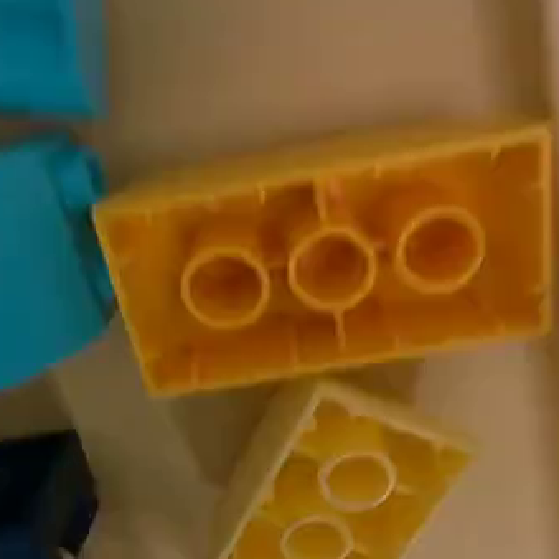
Input: Which object has less sideways clearance from the picture's left border, the orange brick at column 488, row 230 or the smaller yellow brick at column 358, row 513?
Output: the smaller yellow brick
Input: If you number the objects in this photo along a horizontal line so that the orange brick at column 488, row 230 gets a smaller number than the smaller yellow brick at column 358, row 513, do you start counting from the right or left?
Output: right
